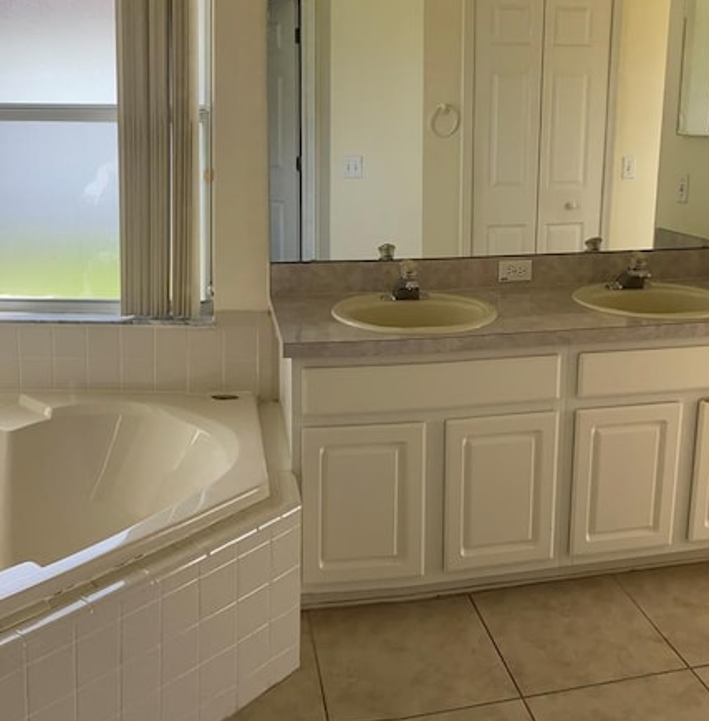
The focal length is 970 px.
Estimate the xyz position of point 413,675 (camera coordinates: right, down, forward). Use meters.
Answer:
(0.15, 0.80, 2.49)

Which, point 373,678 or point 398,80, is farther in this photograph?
point 398,80

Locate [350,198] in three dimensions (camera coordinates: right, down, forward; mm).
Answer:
(-13, -501, 2981)

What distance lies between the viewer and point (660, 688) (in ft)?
8.08

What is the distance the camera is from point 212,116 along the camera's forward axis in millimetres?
2847

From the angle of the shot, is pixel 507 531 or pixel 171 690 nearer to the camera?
pixel 171 690

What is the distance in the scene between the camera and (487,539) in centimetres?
280

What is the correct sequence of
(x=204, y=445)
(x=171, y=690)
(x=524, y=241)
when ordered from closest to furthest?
1. (x=171, y=690)
2. (x=204, y=445)
3. (x=524, y=241)

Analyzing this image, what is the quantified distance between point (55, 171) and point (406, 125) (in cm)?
110

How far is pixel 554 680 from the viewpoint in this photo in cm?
248

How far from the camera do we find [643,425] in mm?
2861

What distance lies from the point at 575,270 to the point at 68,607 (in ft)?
6.71

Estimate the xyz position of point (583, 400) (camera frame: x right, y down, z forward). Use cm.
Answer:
(65, 11, 279)

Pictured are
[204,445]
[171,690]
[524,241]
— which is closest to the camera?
[171,690]

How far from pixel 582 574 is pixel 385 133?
1475 millimetres

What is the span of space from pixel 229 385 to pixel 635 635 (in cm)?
136

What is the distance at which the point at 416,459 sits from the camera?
2677mm

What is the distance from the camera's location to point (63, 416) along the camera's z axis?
108 inches

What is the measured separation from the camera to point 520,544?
2838 mm

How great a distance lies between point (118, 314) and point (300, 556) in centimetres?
106

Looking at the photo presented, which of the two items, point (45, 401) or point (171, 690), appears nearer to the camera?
point (171, 690)

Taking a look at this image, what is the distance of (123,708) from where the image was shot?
2.00m

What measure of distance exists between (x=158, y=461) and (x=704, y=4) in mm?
2261
